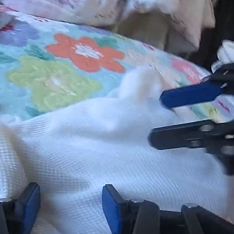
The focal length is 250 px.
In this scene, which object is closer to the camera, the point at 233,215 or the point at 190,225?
the point at 190,225

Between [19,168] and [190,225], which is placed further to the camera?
[19,168]

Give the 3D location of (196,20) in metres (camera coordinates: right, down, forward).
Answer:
(0.326, -0.376, 0.890)

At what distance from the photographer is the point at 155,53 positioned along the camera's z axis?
0.706 metres

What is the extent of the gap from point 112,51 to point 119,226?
1.678 feet

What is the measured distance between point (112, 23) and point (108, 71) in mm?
363

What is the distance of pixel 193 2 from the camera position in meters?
0.865

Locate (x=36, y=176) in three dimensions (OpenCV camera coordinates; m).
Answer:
(-0.051, 0.038, 0.150)

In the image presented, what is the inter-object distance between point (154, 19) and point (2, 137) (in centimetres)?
90.9

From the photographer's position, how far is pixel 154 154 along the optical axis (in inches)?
7.18

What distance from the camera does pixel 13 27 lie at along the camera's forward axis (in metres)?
0.476

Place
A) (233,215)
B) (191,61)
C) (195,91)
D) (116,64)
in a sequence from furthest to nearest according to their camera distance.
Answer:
(191,61) → (116,64) → (233,215) → (195,91)

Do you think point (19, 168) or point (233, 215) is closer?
point (19, 168)

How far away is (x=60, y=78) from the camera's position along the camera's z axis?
1.275ft

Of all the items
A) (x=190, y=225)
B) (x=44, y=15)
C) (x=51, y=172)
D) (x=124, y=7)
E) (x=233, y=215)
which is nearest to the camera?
(x=190, y=225)

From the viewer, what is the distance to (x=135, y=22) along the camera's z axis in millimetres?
954

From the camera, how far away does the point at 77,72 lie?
42.4cm

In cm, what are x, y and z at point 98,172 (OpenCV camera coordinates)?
(-1.2, 3.7, 16.1)

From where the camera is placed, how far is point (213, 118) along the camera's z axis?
0.520 meters

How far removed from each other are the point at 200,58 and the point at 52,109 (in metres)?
0.884

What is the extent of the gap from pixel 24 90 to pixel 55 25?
329 mm

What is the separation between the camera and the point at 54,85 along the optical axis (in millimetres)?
365

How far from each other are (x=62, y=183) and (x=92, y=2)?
62.2 cm
